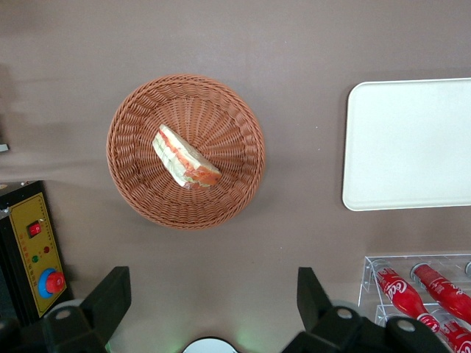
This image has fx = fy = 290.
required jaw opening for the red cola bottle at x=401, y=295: 49 mm
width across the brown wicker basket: 289 mm
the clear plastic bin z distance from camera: 684 mm
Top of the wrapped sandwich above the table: 131 mm
